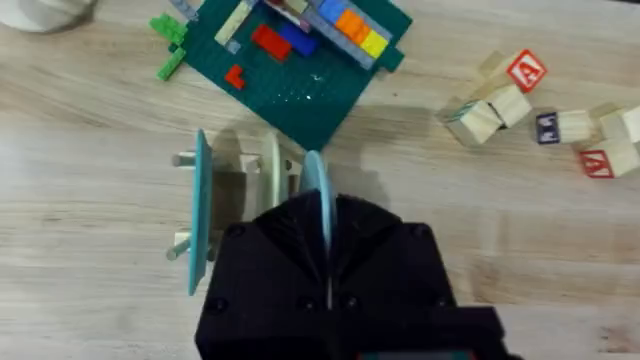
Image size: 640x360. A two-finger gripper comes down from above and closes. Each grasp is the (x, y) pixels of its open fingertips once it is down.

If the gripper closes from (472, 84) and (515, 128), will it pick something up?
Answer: Yes

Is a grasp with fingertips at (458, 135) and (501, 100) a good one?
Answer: No

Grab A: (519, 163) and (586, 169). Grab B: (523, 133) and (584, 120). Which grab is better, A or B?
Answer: B

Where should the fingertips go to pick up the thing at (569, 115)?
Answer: [[554, 158], [555, 101]]

